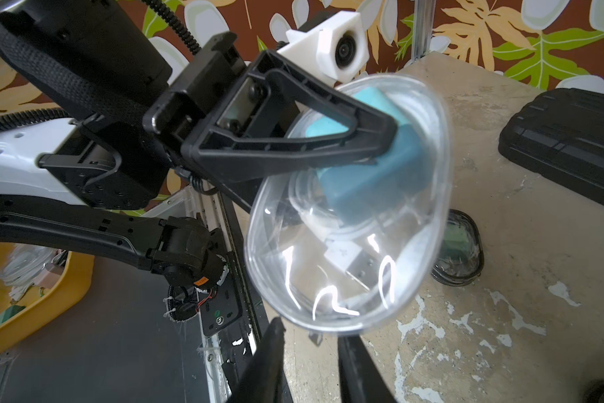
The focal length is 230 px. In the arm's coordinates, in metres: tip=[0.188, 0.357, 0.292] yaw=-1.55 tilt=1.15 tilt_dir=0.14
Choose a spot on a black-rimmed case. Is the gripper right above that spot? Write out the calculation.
Black-rimmed case: at (456, 254)
Spot straight below the gripper: (310, 329)
Gap right in the image ≈ 0.154 m
Gap up in the image ≈ 0.129 m
Image right, in the arm's axes = (cos(yaw), sin(yaw)) = (cos(-1.55), sin(-1.55)) = (0.021, -1.000)
Image up, in the arm's axes = (-sin(yaw), cos(yaw)) = (1.000, 0.021)
Move = gap right × image right + gap up × image up = 0.154 × (0.021, -1.000) + 0.129 × (1.000, 0.021) = (0.132, -0.151) m
Target = tip + move = (0.188, 0.357) + (0.132, -0.151) = (0.320, 0.206) m
Length of the move = √(0.132² + (-0.151)²) = 0.201 m
Lined up (within 0.02 m)? 0.201 ≥ 0.02, so no
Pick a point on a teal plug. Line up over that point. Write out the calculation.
Teal plug: at (381, 178)
Spot straight below the gripper: (310, 329)
Gap right in the image ≈ 0.037 m
Gap up in the image ≈ 0.036 m
Image right, in the arm's axes = (cos(yaw), sin(yaw)) = (cos(-1.55), sin(-1.55)) = (0.021, -1.000)
Image up, in the arm's axes = (-sin(yaw), cos(yaw)) = (1.000, 0.021)
Move = gap right × image right + gap up × image up = 0.037 × (0.021, -1.000) + 0.036 × (1.000, 0.021) = (0.037, -0.036) m
Target = tip + move = (0.188, 0.357) + (0.037, -0.036) = (0.225, 0.321) m
Length of the move = √(0.037² + (-0.036)²) = 0.052 m
Lined up already (within 0.02 m)? 0.052 ≥ 0.02, so no
